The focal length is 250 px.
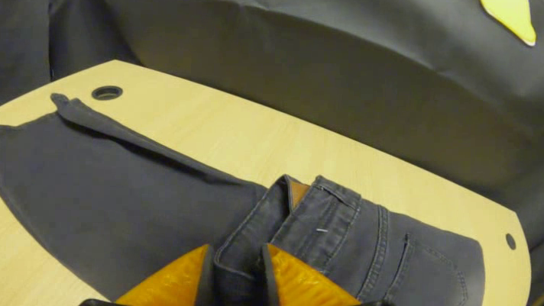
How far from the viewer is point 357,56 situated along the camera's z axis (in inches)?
13.12

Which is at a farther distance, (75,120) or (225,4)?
(225,4)

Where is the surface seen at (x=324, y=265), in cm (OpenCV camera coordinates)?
(4.1, 9.4, 16.1)

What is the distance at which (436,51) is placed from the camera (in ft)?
0.947

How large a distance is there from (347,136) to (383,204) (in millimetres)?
166

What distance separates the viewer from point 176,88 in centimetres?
40.0

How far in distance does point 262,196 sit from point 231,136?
0.433ft

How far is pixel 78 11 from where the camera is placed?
0.333 metres

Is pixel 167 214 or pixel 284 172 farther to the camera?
pixel 284 172

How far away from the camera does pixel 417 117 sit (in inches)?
14.36

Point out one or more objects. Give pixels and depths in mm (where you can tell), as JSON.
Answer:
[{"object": "waist", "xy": [284, 227], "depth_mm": 183}, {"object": "cuffs", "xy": [9, 139]}, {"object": "dark denim jeans", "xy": [116, 204], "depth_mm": 169}]

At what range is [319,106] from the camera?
407mm

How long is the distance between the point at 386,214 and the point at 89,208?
0.266 meters

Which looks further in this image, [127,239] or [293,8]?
[293,8]

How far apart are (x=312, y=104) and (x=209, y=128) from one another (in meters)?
0.184

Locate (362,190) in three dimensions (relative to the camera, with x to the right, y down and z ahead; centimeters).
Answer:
(12.6, 5.8, 31.9)

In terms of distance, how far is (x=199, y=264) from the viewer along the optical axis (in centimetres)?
11.5

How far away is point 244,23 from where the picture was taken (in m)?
0.346
